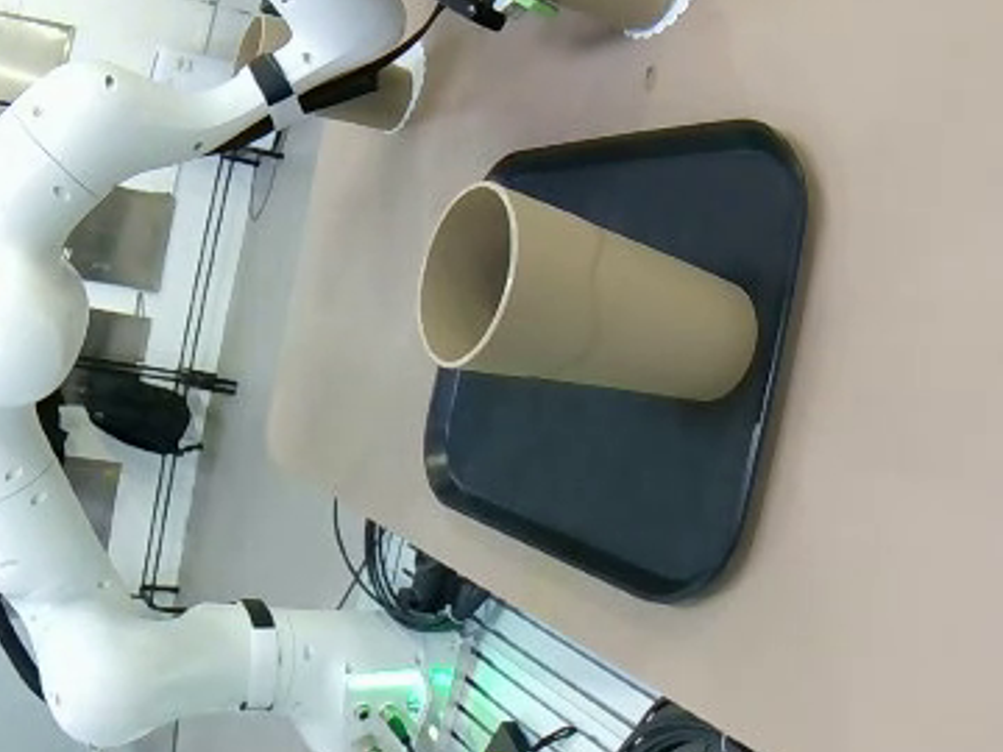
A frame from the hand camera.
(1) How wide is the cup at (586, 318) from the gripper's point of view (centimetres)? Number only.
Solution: 7.4
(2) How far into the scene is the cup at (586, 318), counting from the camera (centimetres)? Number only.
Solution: 43.3
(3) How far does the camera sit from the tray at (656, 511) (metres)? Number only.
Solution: 0.548
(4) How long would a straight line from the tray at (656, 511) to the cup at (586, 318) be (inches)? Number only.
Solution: 6.2
